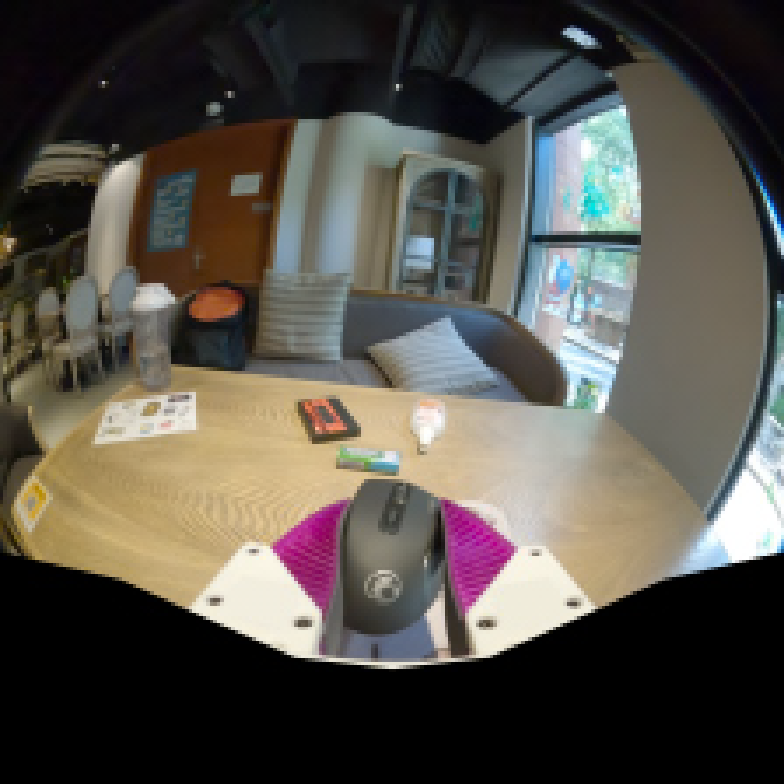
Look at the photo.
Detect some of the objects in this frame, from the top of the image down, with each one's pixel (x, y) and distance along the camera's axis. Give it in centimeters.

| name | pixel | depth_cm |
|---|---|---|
| wooden display cabinet | [442, 208] | 213.9 |
| clear plastic bottle | [148, 309] | 43.1 |
| striped pillow | [299, 313] | 135.7 |
| black backpack | [201, 344] | 113.4 |
| striped pillow | [432, 358] | 131.2 |
| gray sofa | [526, 372] | 132.6 |
| clear plastic bottle | [428, 414] | 53.3 |
| white sticker sheet | [162, 414] | 43.9 |
| black and red box | [323, 421] | 48.0 |

